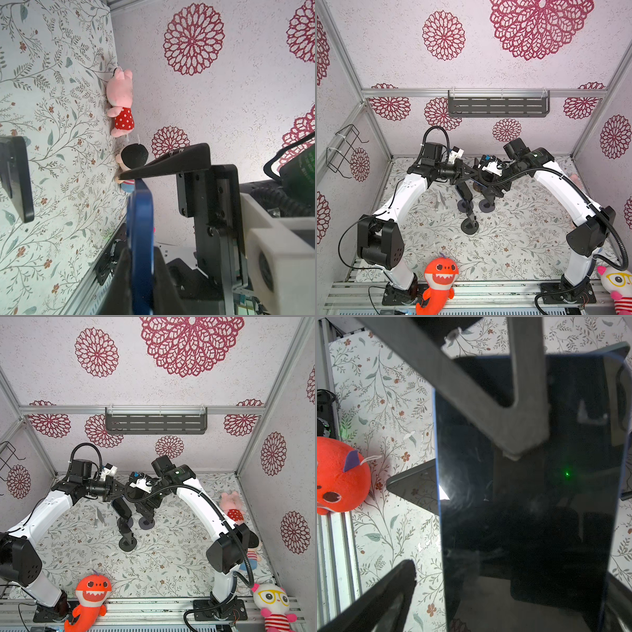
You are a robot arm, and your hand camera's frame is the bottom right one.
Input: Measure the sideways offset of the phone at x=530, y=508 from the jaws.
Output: Just about 13 mm right.
